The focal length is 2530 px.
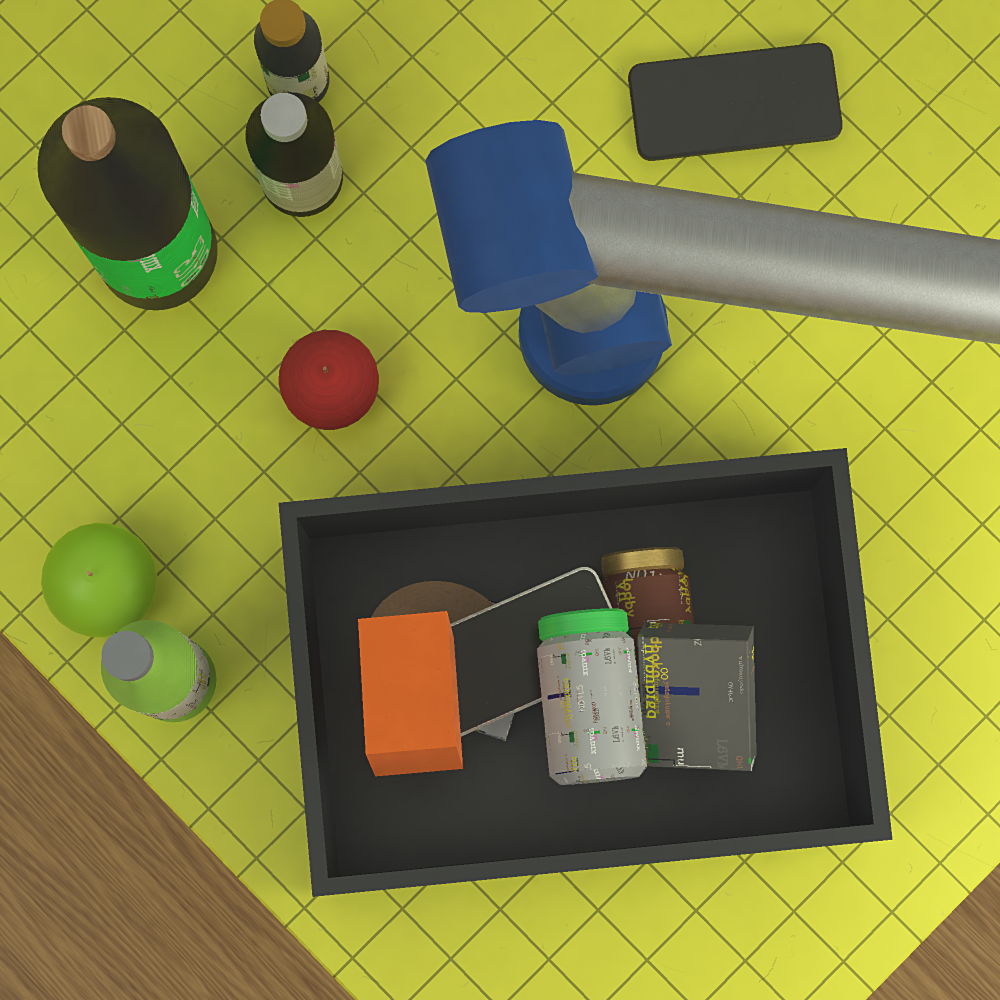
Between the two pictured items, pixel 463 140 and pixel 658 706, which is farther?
pixel 658 706

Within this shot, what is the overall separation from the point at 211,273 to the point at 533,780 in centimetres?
43.0

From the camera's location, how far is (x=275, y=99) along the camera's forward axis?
1.68 meters

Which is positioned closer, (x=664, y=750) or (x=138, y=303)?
(x=664, y=750)

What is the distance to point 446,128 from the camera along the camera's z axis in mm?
1837

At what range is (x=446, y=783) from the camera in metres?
1.77

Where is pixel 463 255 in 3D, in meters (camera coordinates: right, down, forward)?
(-0.020, -0.136, 1.401)

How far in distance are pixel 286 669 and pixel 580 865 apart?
27.2 centimetres

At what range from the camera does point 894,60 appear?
184.4 centimetres

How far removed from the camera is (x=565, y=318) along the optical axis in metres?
1.59

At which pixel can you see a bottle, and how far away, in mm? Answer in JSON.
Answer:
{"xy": [294, 154], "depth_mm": 1704}

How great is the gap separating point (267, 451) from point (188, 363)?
0.09 metres

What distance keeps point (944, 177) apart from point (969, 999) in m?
0.98

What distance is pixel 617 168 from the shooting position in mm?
1833

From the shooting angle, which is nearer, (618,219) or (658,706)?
(618,219)

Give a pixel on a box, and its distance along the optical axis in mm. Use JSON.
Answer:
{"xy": [698, 695], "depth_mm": 1670}

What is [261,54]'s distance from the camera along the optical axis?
174.3 centimetres

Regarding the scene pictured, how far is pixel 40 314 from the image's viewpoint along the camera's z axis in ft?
5.97

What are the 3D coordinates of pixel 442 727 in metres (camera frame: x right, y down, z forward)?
(-0.037, 0.146, 1.620)
